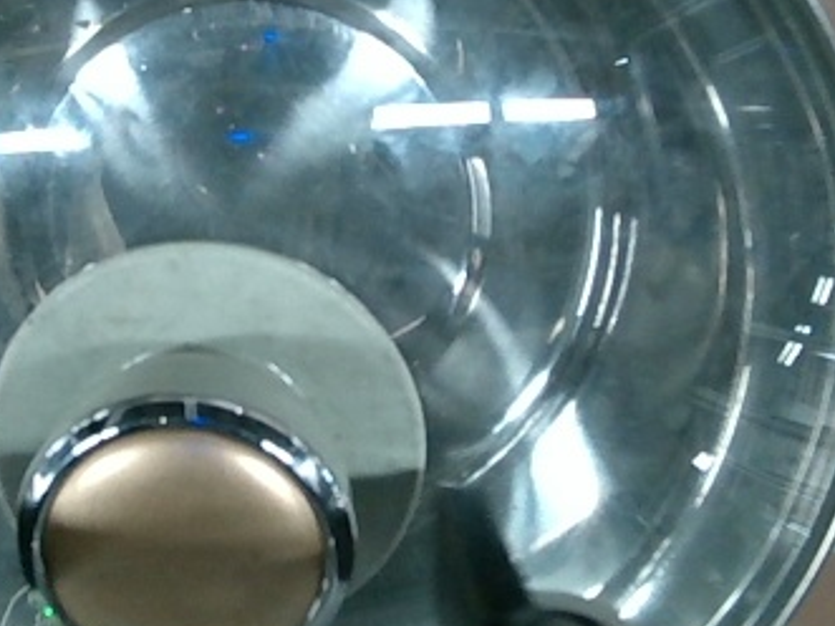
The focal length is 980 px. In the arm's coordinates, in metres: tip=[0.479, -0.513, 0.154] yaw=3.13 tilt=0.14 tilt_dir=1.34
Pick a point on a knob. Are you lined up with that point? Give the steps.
Knob: at (203, 599)
Where the gripper would land: (211, 554)
Offset right in the image ~ 0.002 m
Offset up in the image ~ 0.015 m (measured parallel to the ground, though from here the point appears below the landing spot)
Image right, in the arm's axes = (cos(yaw), sin(yaw)) = (cos(3.13), sin(3.13)) = (-1.000, 0.012)
Image up, in the arm's axes = (-sin(yaw), cos(yaw)) = (-0.012, -1.000)
Move = offset right * image right + offset up * image up = 0.002 * (-1.000, 0.012) + 0.015 * (-0.012, -1.000) = (-0.002, -0.015) m
Goal = tip + move = (0.479, -0.513) + (-0.002, -0.015) = (0.477, -0.528) m
Length of the move = sqrt((-0.002)**2 + (-0.015)**2) = 0.015 m
Lined up (within 0.02 m)? 0.015 < 0.02, so yes
